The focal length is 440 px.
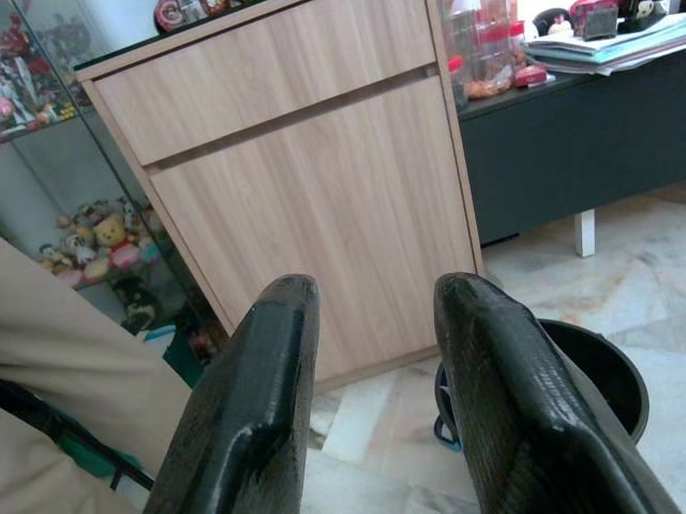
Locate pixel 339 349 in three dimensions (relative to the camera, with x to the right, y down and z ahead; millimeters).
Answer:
(-10, 221, 1049)

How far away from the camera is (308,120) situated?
30.62 inches

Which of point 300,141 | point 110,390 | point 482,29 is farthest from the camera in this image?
point 482,29

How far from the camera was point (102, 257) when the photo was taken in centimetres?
124.4

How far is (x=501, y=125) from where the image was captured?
3.178 feet

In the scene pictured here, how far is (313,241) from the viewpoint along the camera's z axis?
2.943 ft

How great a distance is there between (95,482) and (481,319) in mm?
670

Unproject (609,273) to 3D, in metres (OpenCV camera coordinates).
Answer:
(0.747, 0.044, 1.210)

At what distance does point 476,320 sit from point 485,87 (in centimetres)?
106.8

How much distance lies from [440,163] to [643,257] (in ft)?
2.553

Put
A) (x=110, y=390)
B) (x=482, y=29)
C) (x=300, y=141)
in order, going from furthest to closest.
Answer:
(x=482, y=29), (x=300, y=141), (x=110, y=390)

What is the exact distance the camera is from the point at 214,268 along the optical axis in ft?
2.972

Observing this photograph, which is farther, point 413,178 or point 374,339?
point 374,339

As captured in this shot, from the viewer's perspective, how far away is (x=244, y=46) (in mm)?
705

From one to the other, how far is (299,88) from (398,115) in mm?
182

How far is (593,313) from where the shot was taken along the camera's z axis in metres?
1.114

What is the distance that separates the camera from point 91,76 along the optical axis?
705 mm

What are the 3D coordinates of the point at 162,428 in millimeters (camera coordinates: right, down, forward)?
(-265, 251, 636)

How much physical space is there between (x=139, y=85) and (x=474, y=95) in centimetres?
72.3

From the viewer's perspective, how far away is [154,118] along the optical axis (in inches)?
29.41

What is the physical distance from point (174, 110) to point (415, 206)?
480mm

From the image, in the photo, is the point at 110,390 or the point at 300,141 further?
the point at 300,141
